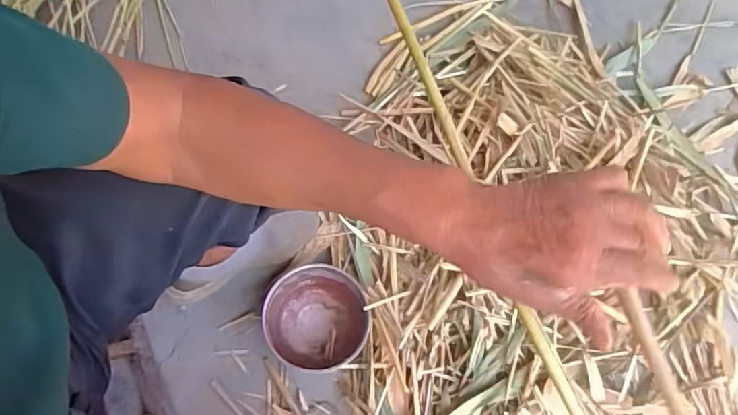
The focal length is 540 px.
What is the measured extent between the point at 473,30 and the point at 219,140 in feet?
2.69

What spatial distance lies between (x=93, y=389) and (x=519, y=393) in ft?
1.86

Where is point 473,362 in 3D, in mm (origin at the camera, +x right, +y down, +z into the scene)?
(161, 239, 830)

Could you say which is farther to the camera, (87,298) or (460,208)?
(87,298)

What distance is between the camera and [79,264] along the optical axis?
484mm

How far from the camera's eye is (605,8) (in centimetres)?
114.2

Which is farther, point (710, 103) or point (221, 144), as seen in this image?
point (710, 103)

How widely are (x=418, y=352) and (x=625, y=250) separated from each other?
548 millimetres

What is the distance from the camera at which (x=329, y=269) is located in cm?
84.4

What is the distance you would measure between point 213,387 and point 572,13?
0.98m

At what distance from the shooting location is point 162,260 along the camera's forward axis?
496 millimetres

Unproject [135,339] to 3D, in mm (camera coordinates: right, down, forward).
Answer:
(-360, 203, 830)

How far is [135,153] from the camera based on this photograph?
0.36 meters

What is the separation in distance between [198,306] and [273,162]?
587mm

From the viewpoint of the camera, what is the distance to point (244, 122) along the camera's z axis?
0.37 m

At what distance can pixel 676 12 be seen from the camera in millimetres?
1131

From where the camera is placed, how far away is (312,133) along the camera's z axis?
0.37m

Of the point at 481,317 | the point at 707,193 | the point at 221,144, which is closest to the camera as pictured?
the point at 221,144

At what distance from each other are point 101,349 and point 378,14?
32.69 inches

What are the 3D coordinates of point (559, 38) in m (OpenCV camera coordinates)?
(0.365, -0.323, 1.035)

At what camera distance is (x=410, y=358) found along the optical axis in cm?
84.2

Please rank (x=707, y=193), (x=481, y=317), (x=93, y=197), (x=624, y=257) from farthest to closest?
(x=707, y=193) → (x=481, y=317) → (x=93, y=197) → (x=624, y=257)
